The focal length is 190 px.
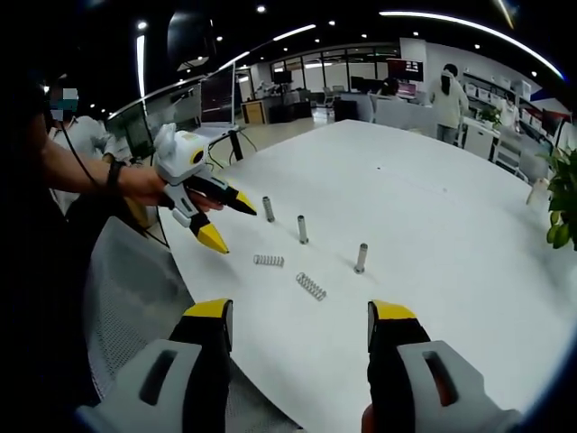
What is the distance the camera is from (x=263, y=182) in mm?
546

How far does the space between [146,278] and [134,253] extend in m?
0.057

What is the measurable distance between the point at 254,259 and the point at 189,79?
267.57 inches

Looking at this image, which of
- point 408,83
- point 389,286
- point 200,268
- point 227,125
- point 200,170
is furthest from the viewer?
point 408,83

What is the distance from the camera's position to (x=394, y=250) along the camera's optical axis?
0.303 meters

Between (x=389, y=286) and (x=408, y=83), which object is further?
(x=408, y=83)

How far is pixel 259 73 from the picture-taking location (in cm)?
468.7

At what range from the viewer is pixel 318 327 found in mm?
226

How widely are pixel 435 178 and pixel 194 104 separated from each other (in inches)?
253.78

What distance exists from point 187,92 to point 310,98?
391.7 cm

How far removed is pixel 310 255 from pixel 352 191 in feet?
0.712

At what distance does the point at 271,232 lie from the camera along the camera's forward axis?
0.380m

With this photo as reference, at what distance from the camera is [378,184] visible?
1.532 feet

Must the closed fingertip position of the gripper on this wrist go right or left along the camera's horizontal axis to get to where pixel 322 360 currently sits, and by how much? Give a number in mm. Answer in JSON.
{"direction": "right", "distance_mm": 28}

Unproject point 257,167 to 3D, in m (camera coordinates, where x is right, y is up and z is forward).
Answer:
(-0.137, 0.187, 0.645)

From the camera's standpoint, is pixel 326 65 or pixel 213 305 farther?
pixel 326 65

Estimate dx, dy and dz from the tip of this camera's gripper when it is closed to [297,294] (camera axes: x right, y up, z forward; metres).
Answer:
(-0.003, -0.048, 0.143)

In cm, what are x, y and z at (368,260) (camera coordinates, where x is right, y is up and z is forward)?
(12.0, -6.6, 29.7)

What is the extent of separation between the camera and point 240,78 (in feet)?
15.198

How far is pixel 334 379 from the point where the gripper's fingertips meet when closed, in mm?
141

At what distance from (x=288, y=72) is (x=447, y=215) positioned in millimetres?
5448

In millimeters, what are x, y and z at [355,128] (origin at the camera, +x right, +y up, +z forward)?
(324, 501, 923)

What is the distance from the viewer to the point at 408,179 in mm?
476

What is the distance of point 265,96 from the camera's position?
4523mm

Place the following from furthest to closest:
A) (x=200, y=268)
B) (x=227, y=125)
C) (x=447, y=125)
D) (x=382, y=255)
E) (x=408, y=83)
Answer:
(x=408, y=83), (x=447, y=125), (x=227, y=125), (x=200, y=268), (x=382, y=255)

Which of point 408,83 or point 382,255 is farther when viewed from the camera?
point 408,83

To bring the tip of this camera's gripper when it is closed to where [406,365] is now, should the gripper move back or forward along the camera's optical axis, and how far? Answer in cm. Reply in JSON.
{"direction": "back", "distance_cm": 8.4}
